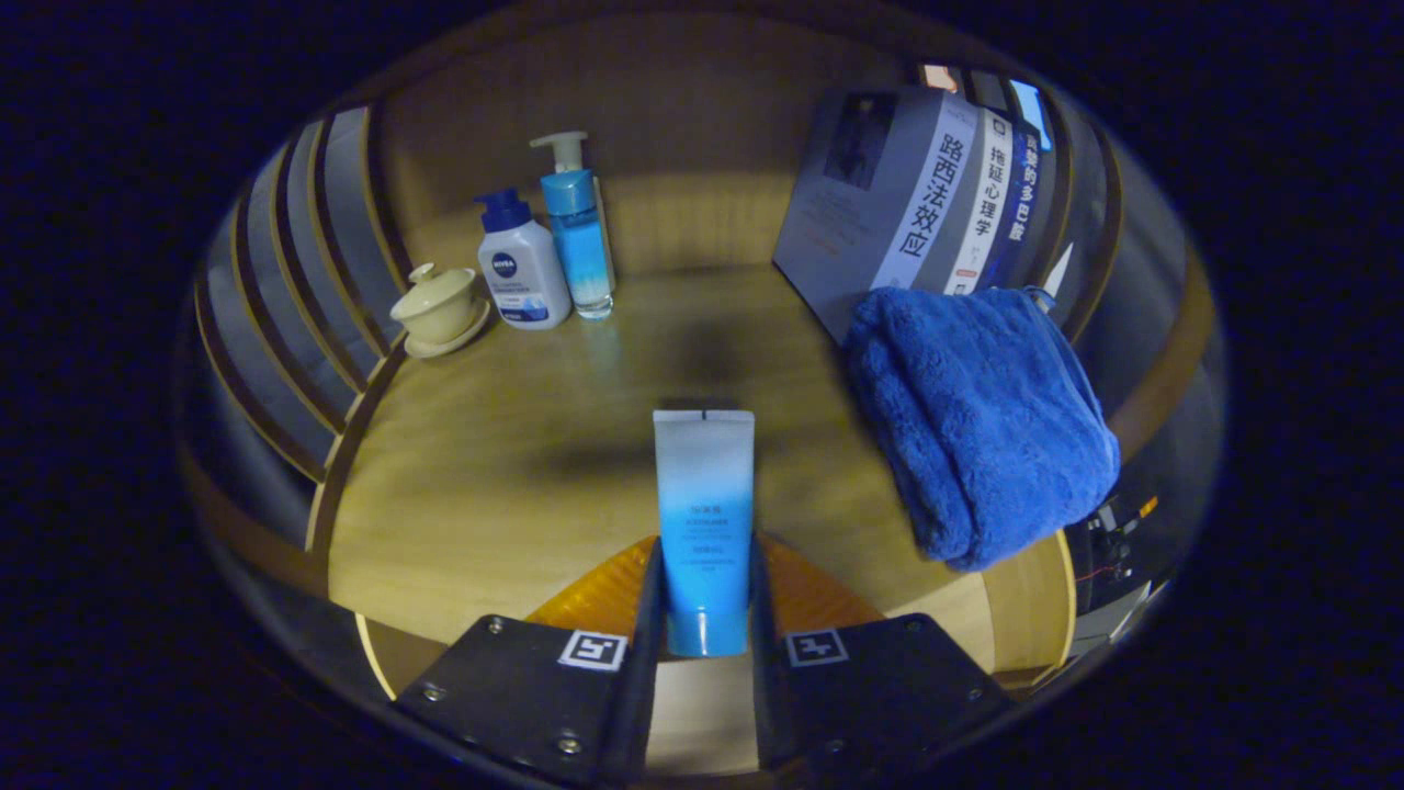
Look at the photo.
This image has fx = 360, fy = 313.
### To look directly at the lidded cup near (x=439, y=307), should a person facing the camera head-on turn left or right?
right

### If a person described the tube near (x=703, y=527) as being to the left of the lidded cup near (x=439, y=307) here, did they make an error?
yes

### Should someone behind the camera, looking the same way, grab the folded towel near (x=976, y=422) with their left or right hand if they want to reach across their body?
left

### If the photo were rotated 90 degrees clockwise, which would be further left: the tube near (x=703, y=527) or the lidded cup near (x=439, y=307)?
the tube

